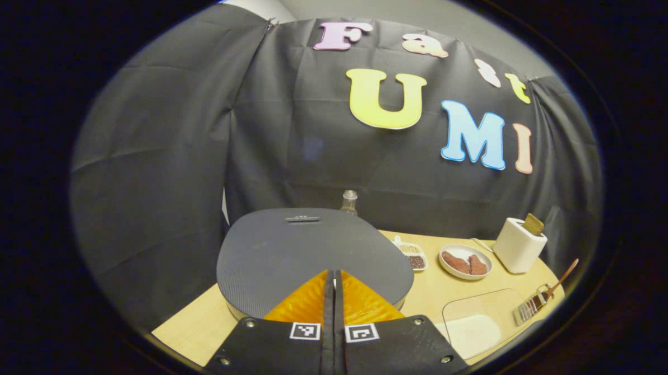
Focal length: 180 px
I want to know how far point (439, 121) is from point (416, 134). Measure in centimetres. 13.4 centimetres.
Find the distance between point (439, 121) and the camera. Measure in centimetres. 60.5 centimetres.
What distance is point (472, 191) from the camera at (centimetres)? 63.9 centimetres.
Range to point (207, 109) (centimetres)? 58.5 centimetres.
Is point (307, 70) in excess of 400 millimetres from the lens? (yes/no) Yes.
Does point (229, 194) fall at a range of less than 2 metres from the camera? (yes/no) Yes.
